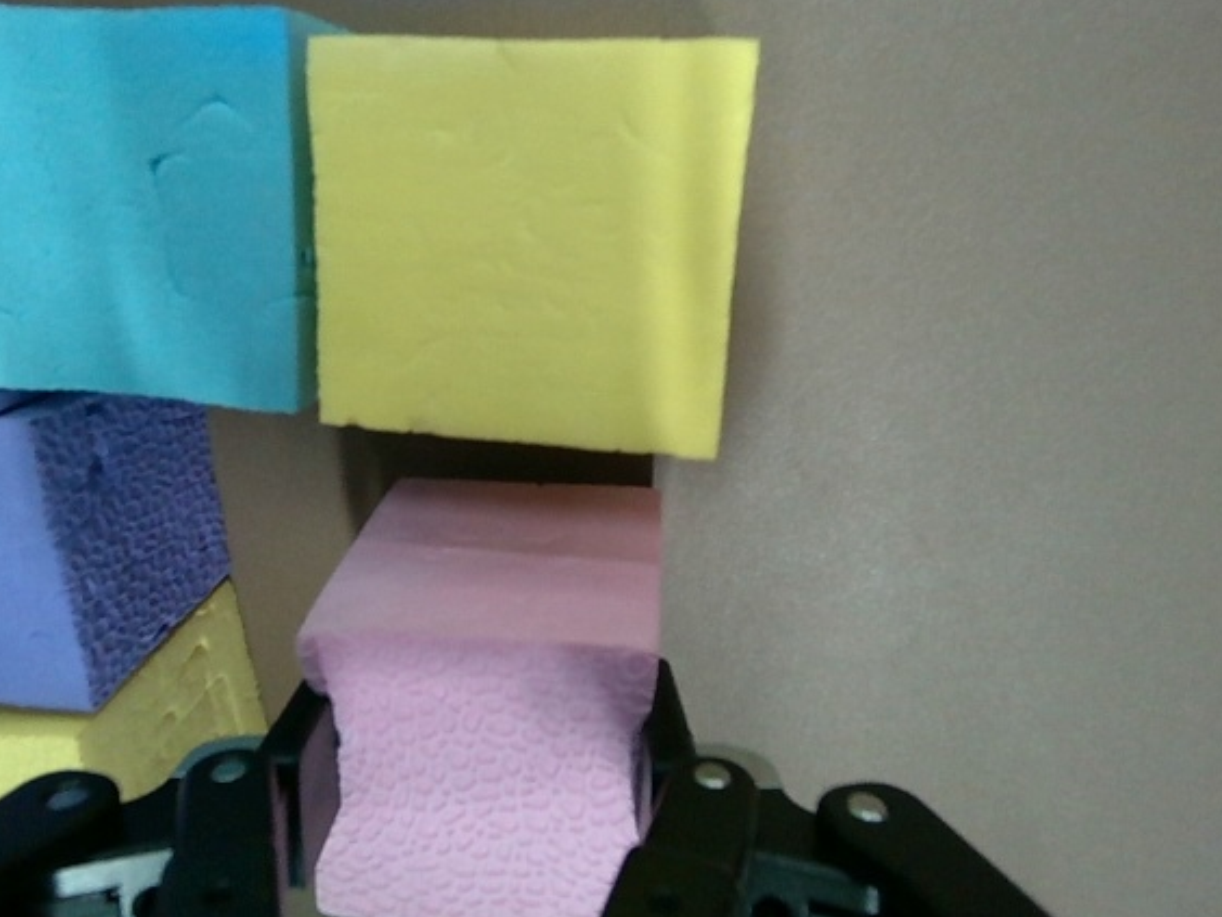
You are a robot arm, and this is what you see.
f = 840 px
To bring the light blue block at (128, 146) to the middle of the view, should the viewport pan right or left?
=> left
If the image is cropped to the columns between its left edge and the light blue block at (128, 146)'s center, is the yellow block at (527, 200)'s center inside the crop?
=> no
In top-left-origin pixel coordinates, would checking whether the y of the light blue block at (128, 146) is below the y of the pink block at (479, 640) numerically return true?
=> yes
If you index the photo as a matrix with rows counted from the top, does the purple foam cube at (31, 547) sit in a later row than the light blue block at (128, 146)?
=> yes
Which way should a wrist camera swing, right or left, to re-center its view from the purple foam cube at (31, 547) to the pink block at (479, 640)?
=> right
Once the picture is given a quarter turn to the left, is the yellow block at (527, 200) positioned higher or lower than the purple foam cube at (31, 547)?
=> higher
